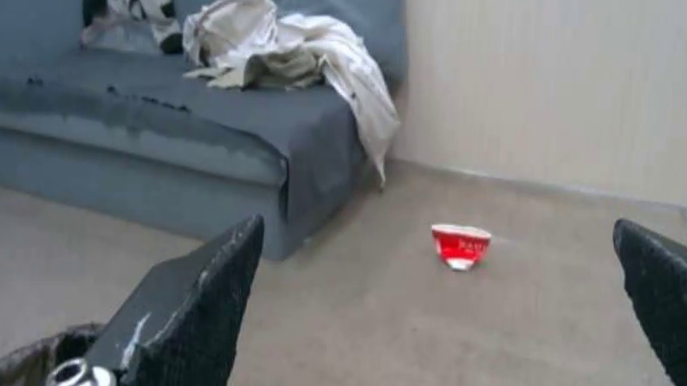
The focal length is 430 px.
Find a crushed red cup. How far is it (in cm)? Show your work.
Pixel: (461, 245)
Endpoints: (435, 245), (487, 251)
Size in pixels = √((487 − 435)² + (251 − 245)²) = 52 px
Actual size ≈ 13.5 cm
Depth = focal length × actual size / size in pixels = 430 × 13.5 / 52 = 111.6 cm
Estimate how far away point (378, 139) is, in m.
1.40
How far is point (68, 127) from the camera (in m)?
1.22
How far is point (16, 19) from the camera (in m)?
1.50
